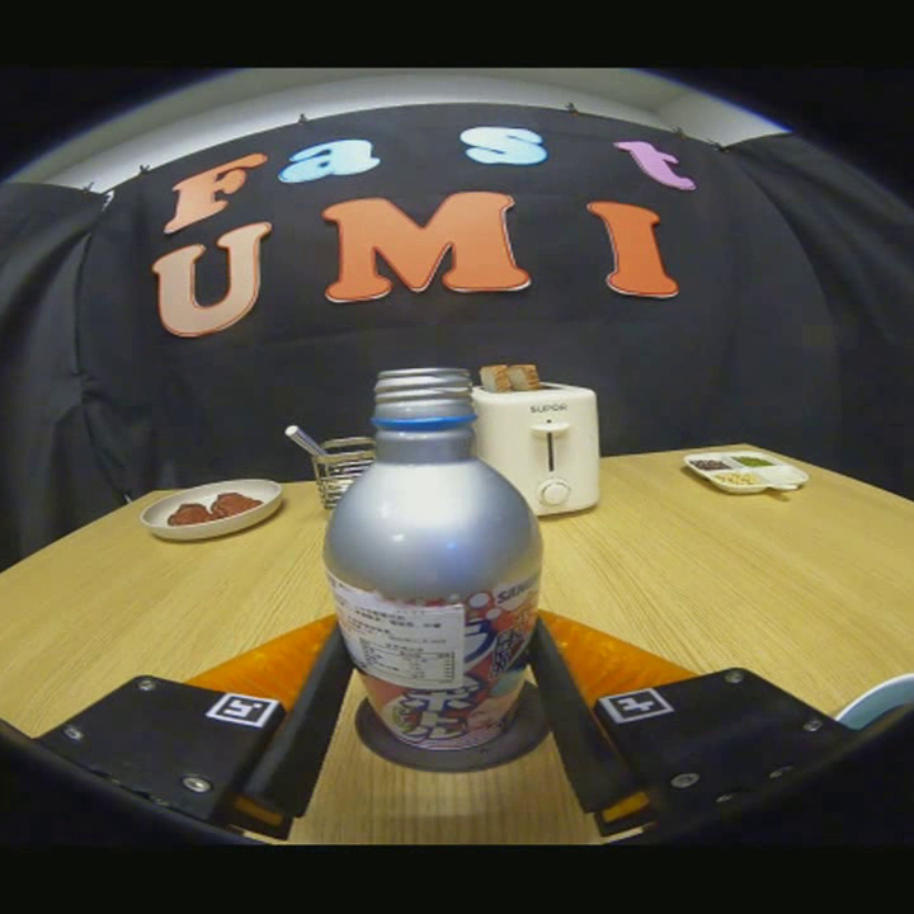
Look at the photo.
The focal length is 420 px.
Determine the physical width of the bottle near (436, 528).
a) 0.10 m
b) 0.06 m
b
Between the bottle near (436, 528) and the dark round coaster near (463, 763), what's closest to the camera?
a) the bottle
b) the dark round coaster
a
